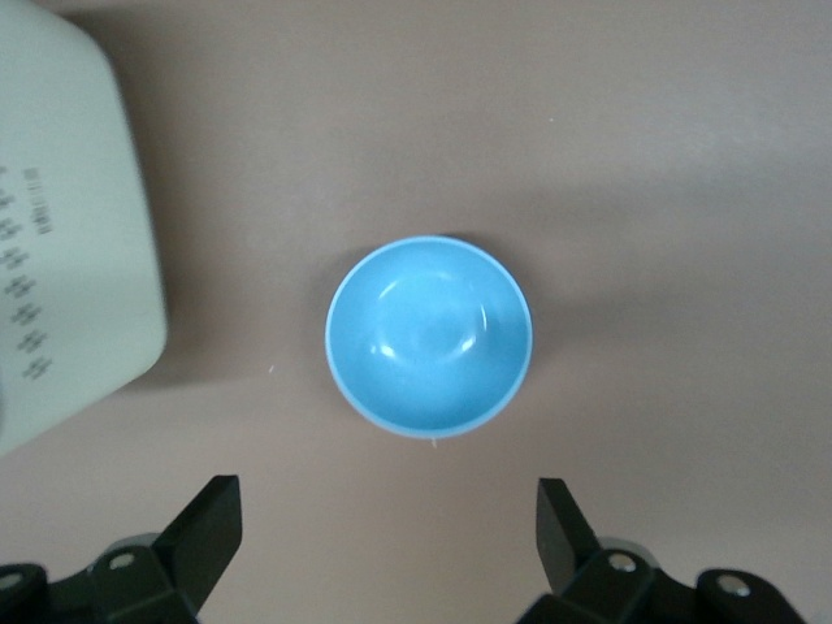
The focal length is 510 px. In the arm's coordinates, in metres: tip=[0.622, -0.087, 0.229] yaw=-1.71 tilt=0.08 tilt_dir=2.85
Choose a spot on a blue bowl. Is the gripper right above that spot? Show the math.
Blue bowl: pixel (429, 321)
Spot straight below the gripper: (409, 356)
Gap right in the picture: about 0.015 m
Gap up in the picture: about 0.024 m
Picture right, in the arm's axes = (cos(yaw), sin(yaw)) = (cos(-1.71), sin(-1.71)) = (-0.139, -0.990)
Picture up, in the arm's axes = (-sin(yaw), cos(yaw)) = (0.990, -0.139)
Move = gap right * picture right + gap up * picture up = 0.015 * (-0.139, -0.990) + 0.024 * (0.990, -0.139) = (0.022, -0.018) m
New position = tip + move = (0.622, -0.087) + (0.022, -0.018) = (0.644, -0.105) m
Distance to move = sqrt(0.022^2 + (-0.018)^2) = 0.028 m
Lined up (within 0.02 m)? 0.028 >= 0.02, so no
